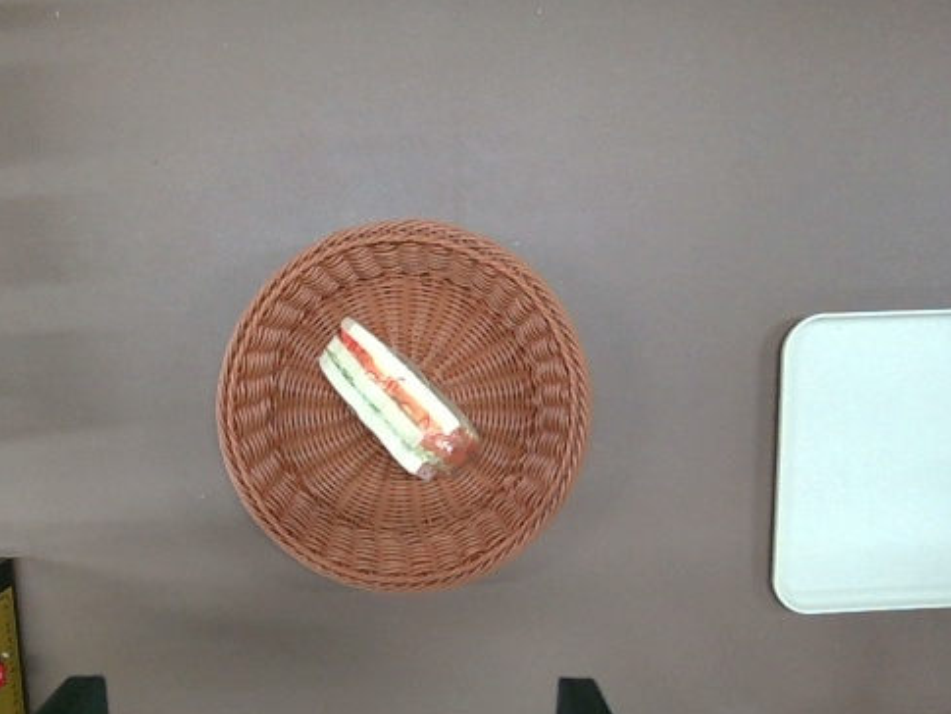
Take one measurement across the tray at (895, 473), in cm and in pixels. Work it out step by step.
Physical size ≈ 25.1 cm
Endpoints: (895, 312), (895, 607)
Size in the image = 607 − 312 = 295 px
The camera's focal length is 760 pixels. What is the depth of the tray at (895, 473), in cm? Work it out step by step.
Distance = focal length × physical size ÷ size in the image = 760 × 25.1 ÷ 295 = 64.7 cm
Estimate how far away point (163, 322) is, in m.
0.61
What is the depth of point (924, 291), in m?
0.61
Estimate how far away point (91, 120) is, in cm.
58.3
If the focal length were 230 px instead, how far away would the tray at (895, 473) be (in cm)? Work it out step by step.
Distance = focal length × physical size ÷ size in the image = 230 × 25.1 ÷ 295 = 19.6 cm
